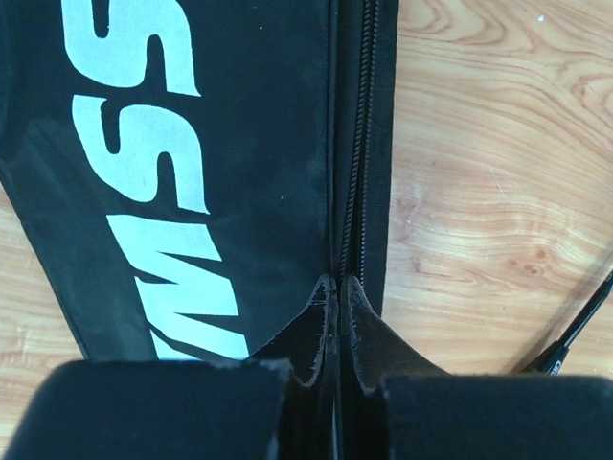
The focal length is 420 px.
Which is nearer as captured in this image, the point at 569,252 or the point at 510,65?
the point at 510,65

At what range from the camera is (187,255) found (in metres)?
0.21

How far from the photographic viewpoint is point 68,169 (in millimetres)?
194

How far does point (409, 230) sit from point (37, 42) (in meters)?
0.19

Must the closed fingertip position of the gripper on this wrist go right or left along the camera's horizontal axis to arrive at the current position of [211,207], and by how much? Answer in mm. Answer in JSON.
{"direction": "left", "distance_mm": 57}

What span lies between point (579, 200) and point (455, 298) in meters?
0.09

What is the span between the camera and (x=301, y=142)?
19.0cm

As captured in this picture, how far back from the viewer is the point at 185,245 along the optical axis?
0.679ft

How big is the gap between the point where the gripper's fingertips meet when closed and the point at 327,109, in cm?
8.1

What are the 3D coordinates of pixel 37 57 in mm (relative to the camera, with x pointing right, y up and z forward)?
(-109, 70, 178)

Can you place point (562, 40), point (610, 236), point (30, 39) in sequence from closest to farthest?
point (30, 39), point (562, 40), point (610, 236)

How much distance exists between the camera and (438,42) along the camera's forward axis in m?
0.19

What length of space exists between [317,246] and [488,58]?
12.5cm

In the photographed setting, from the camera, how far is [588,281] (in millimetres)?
243

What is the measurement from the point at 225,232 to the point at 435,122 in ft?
0.39

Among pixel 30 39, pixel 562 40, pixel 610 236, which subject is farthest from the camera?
pixel 610 236

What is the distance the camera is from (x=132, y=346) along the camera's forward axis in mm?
224

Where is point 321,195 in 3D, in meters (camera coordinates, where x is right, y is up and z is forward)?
(0.007, 0.016, 0.191)

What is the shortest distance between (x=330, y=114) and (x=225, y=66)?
51 millimetres

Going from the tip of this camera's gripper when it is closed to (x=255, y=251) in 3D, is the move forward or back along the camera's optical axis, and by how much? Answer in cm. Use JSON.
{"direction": "forward", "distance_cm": 5.6}

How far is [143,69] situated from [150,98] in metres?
0.01

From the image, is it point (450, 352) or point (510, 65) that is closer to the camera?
point (510, 65)

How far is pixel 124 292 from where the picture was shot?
0.703 feet

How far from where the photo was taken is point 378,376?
67mm

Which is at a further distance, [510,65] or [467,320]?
[467,320]

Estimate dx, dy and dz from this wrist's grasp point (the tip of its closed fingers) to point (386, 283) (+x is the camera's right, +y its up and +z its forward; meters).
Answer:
(0.033, -0.011, 0.081)

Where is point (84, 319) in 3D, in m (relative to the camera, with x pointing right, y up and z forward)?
(-0.111, -0.045, 0.217)
